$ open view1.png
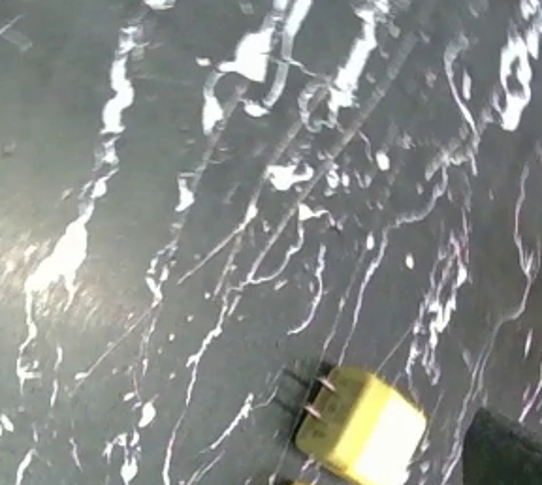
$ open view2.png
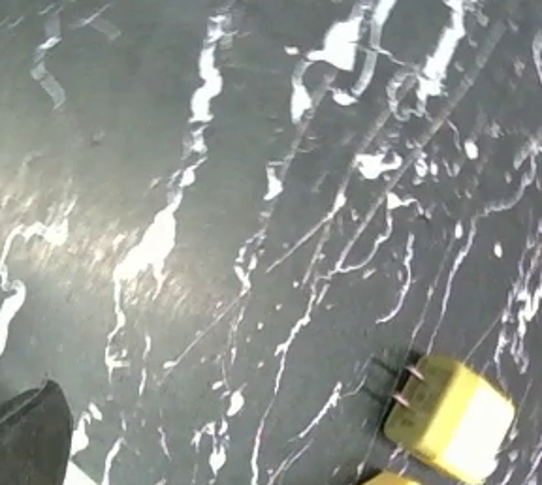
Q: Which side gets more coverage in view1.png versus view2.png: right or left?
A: Right
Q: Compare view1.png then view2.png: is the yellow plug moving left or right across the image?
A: Right
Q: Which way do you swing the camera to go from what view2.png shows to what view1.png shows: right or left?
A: Right
